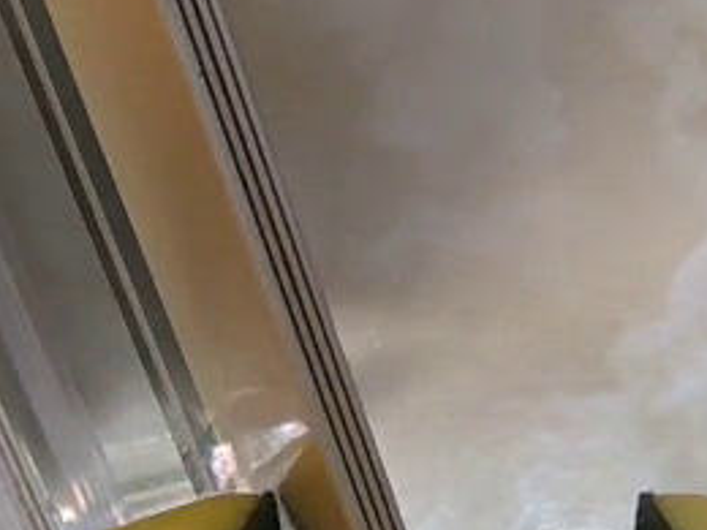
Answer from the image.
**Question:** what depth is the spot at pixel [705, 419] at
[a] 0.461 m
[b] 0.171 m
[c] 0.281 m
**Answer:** [b] 0.171 m

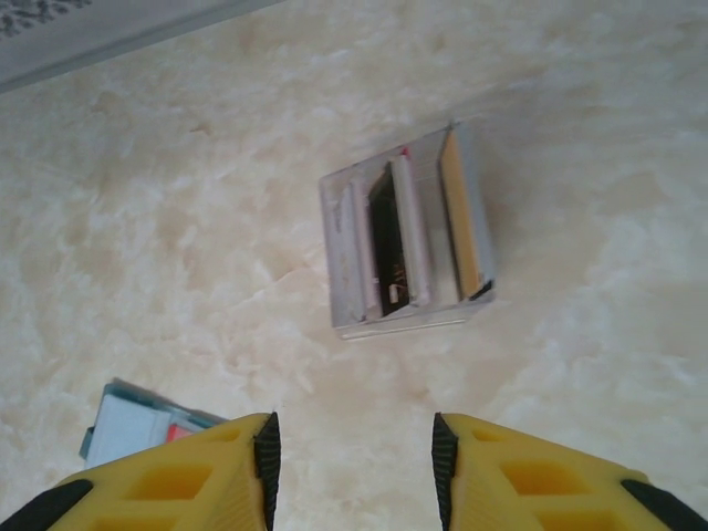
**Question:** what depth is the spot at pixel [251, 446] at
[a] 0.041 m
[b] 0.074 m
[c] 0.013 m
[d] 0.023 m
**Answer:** [b] 0.074 m

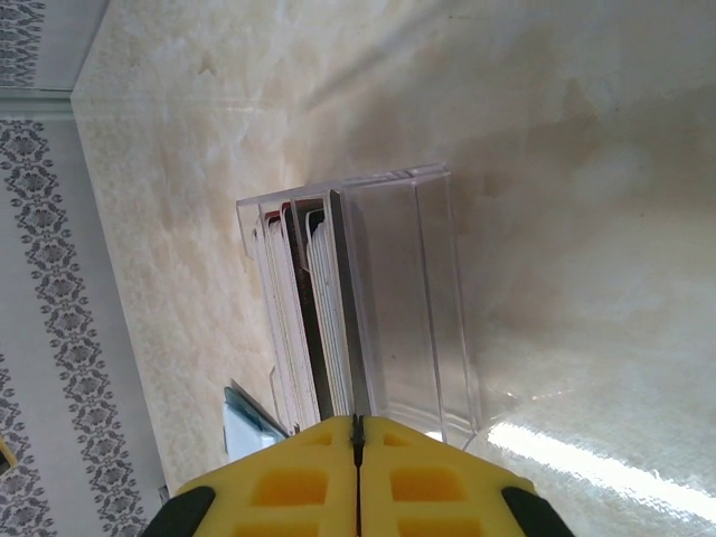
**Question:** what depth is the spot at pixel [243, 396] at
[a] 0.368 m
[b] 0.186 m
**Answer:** [a] 0.368 m

